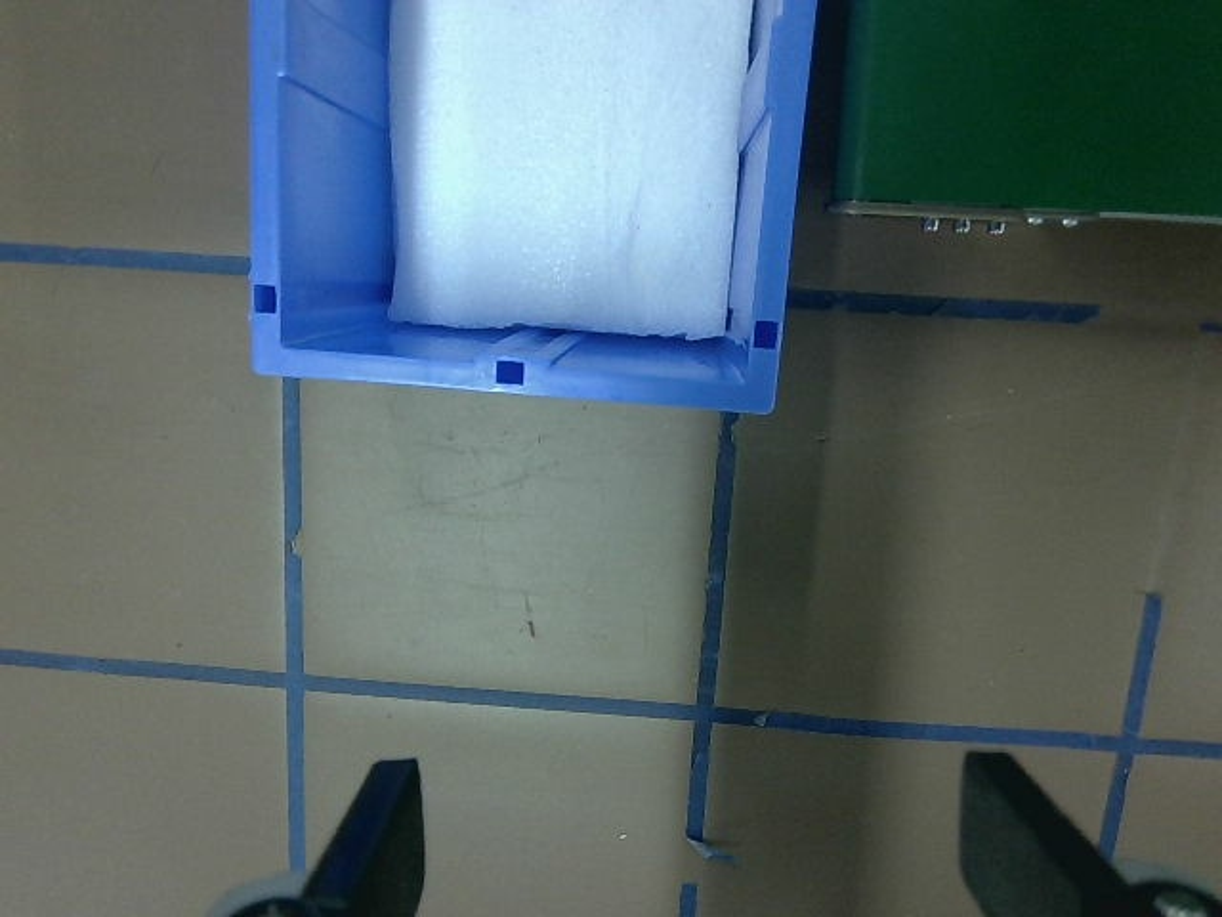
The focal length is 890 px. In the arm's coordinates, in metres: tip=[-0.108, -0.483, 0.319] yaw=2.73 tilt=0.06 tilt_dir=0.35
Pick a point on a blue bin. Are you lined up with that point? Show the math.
Blue bin: pixel (319, 138)
Spot straight below the gripper: (670, 472)
Error right in the picture ~ -0.140 m
Error up in the picture ~ 0.157 m
Picture right, in the arm's axes = (cos(yaw), sin(yaw)) = (cos(2.73), sin(2.73)) = (-0.916, 0.400)
Picture up, in the arm's axes = (-sin(yaw), cos(yaw)) = (-0.400, -0.916)
Move = error right * picture right + error up * picture up = -0.140 * (-0.916, 0.400) + 0.157 * (-0.400, -0.916) = (0.065, -0.200) m
Goal = tip + move = (-0.108, -0.483) + (0.065, -0.200) = (-0.043, -0.683) m
Length of the move = sqrt(0.065**2 + (-0.200)**2) = 0.210 m
Lined up (within 0.02 m)? 0.210 >= 0.02, so no
